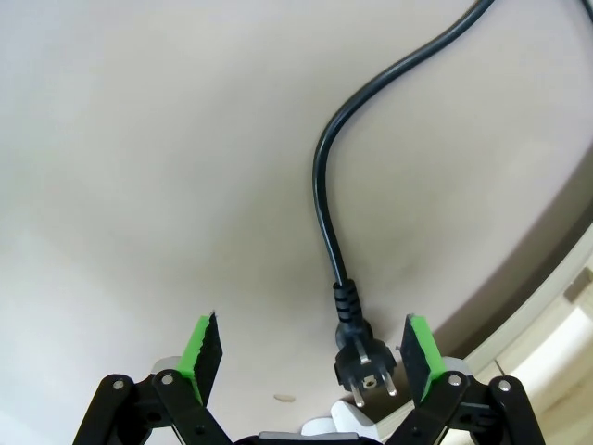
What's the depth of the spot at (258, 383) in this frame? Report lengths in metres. 0.224 metres
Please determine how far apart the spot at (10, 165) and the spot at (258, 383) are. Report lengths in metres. 0.228 metres
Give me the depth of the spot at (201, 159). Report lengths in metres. 0.160 metres
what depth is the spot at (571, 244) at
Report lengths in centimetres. 18.1 centimetres
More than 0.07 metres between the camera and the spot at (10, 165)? yes
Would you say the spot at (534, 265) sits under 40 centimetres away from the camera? yes
